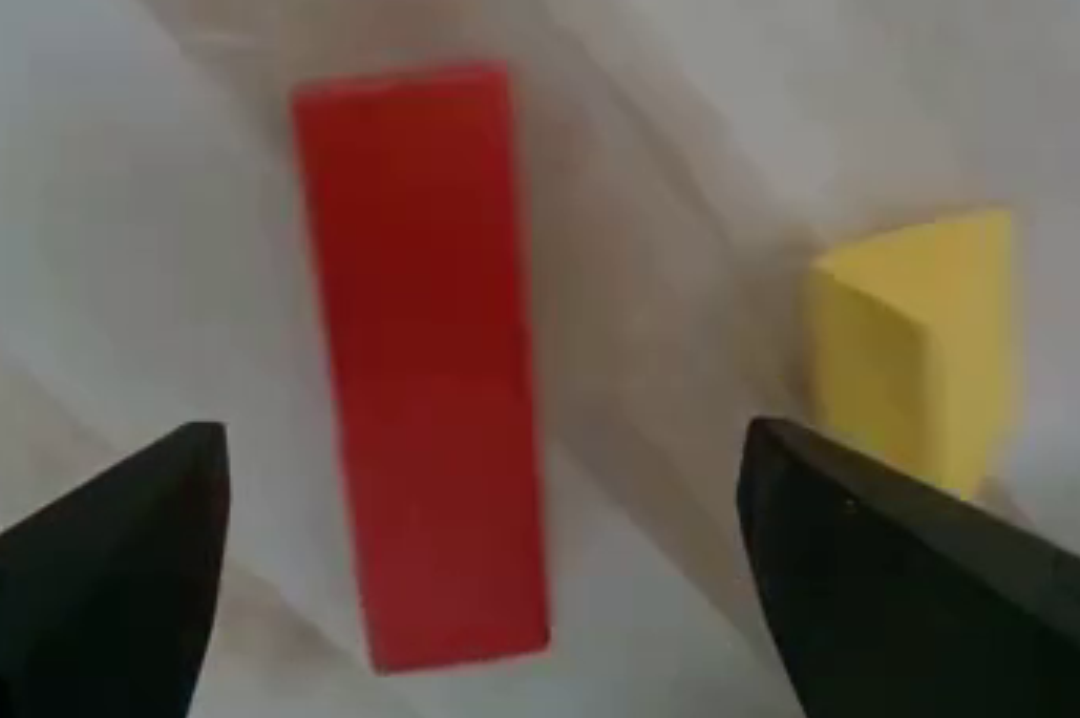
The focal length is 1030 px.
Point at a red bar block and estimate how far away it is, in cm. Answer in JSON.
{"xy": [420, 363], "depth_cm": 12.5}
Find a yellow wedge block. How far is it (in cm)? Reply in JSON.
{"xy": [924, 338], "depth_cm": 12.6}
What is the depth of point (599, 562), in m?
0.151
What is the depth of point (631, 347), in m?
0.141
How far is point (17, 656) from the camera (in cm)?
6.0
